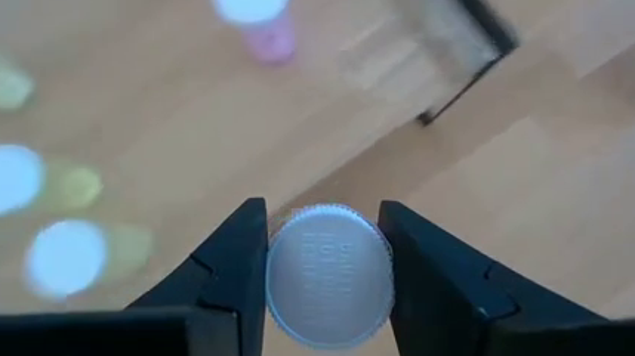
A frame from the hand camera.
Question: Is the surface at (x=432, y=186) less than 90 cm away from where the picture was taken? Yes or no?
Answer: yes

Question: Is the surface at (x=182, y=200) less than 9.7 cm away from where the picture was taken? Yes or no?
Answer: no

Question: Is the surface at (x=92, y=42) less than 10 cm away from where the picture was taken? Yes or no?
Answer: no

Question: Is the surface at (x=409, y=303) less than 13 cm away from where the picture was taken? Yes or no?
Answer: yes

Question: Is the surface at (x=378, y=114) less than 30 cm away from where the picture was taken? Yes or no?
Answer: yes

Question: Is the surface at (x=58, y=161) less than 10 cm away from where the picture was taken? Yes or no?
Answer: no

